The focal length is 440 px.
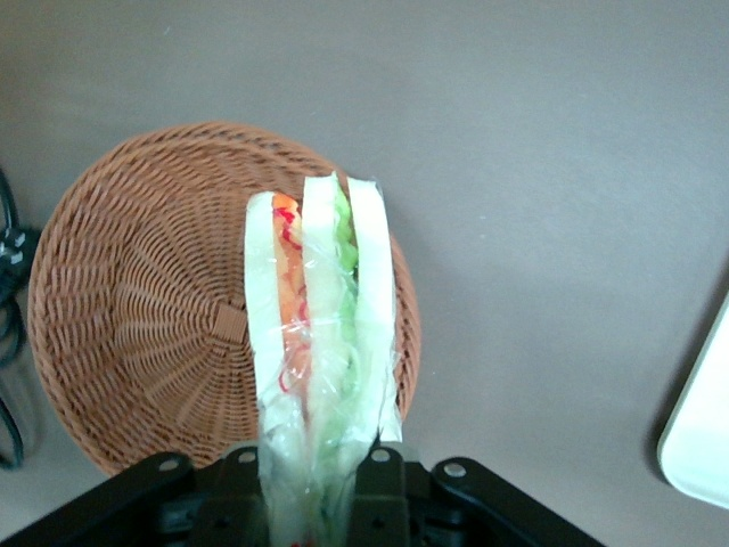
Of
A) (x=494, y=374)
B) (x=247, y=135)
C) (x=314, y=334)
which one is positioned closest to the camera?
(x=314, y=334)

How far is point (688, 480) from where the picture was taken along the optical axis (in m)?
0.339

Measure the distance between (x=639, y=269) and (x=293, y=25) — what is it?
317 millimetres

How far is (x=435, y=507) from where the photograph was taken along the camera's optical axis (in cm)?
10.5

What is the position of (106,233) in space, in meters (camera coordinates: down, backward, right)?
(-0.036, -0.339, -0.202)

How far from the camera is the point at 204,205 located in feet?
1.121

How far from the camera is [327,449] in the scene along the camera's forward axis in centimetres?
11.9

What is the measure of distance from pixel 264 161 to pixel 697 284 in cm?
32.5

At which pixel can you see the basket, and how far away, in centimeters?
(149,320), 36.2 centimeters

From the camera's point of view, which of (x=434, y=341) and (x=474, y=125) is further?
(x=434, y=341)

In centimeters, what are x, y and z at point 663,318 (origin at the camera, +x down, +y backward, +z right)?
(2.9, -32.9, 22.2)

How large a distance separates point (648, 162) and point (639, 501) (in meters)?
0.264

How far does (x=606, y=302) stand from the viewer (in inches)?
13.08

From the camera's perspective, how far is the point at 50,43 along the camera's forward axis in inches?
13.93

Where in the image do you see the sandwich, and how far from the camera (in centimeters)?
(321, 331), 13.8 centimeters

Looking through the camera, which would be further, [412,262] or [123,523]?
[412,262]

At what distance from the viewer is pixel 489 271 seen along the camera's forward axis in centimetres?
33.9

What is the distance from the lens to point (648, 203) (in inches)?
12.57

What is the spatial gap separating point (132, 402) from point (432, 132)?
32.6 cm
